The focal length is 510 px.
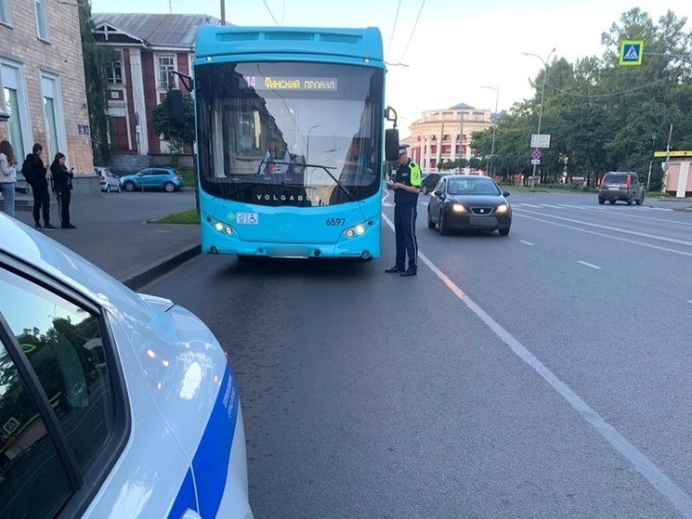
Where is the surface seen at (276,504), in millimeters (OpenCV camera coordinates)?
(-370, 1302, 2723)

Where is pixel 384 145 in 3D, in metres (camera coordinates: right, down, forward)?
(0.58, -1.74, 7.83)

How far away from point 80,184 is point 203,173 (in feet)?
61.5

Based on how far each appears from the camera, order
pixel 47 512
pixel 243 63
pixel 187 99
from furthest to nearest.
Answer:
pixel 187 99 > pixel 243 63 > pixel 47 512

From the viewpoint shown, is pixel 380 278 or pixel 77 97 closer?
pixel 380 278

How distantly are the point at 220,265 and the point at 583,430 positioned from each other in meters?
7.07

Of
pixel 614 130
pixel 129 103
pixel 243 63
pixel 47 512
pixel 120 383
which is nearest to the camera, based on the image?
pixel 47 512

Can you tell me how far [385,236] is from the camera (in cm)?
1391

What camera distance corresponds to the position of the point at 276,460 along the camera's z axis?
3131 mm

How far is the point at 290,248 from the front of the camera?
7630mm

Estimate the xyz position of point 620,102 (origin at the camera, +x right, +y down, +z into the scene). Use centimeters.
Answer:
(3270, -1873, 6119)

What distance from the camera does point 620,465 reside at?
3.11 meters

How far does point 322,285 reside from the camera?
25.7 feet

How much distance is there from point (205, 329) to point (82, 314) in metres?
0.84

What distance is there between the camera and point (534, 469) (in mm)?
3065

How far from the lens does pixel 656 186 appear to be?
4976cm

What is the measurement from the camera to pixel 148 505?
3.69ft

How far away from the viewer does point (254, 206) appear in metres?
7.52

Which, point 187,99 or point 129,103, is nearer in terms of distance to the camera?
point 187,99

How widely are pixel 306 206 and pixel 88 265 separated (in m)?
5.93

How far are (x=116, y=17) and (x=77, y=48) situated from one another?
33.5 m

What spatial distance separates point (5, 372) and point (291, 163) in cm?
671

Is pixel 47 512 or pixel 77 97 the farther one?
pixel 77 97
